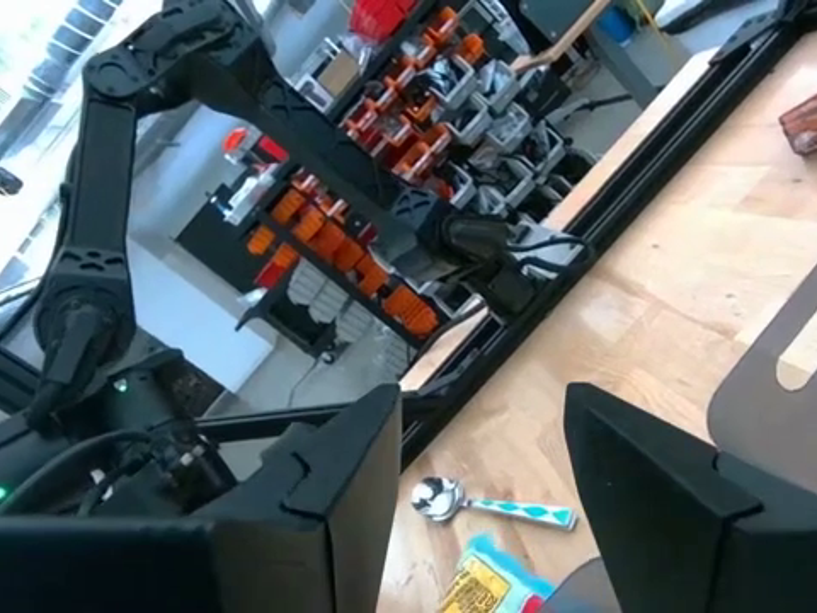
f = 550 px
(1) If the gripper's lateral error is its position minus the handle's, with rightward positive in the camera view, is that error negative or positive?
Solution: negative
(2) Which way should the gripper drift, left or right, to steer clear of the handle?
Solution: left
